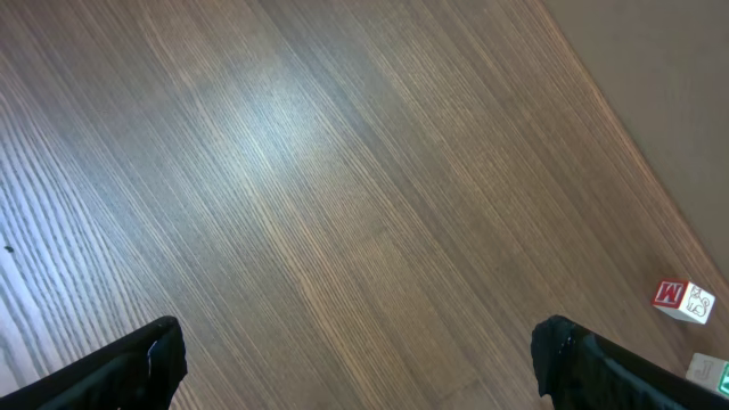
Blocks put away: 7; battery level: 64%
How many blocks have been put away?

7 blocks

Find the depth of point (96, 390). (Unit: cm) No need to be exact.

About 7 cm

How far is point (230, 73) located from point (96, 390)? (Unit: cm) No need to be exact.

About 34 cm

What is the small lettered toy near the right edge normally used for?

It is used by children for playing and learning letters.

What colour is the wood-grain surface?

Brown

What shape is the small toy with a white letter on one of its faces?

Cube

